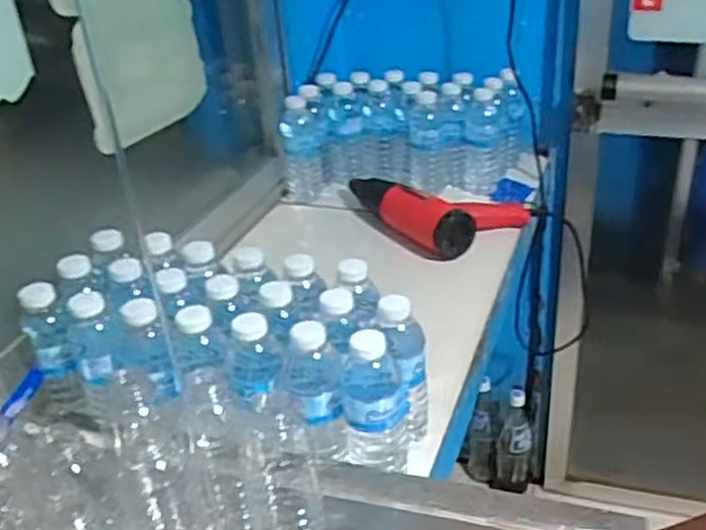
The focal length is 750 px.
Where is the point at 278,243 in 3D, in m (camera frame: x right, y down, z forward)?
(-0.118, -0.034, 1.254)

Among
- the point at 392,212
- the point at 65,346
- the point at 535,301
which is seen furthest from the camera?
the point at 535,301

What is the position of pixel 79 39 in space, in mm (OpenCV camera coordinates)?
(-303, -250, 895)

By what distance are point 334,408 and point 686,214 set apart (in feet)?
6.003

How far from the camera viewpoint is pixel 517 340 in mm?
1568

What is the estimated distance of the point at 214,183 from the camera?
1358mm

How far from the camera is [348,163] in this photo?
129.0cm

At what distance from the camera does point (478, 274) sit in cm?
125.1

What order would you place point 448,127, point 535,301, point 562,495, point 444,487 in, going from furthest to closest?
1. point 562,495
2. point 535,301
3. point 448,127
4. point 444,487

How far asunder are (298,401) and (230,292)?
14.2cm

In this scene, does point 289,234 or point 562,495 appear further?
point 562,495

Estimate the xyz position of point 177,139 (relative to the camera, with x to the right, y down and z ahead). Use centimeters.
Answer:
(-28.8, -20.7, 130.6)

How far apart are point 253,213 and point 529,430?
800 mm

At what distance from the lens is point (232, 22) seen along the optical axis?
1.278m

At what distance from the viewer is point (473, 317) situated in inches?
52.73

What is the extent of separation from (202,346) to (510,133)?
0.768 meters

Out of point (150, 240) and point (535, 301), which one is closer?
point (150, 240)

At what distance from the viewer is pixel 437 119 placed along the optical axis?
1234 millimetres

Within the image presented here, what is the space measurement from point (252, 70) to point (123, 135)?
1.394 feet

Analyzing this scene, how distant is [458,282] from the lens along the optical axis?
125.9cm

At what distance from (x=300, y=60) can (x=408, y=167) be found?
0.978ft

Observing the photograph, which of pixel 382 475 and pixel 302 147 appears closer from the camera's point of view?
pixel 382 475

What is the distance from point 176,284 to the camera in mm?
779
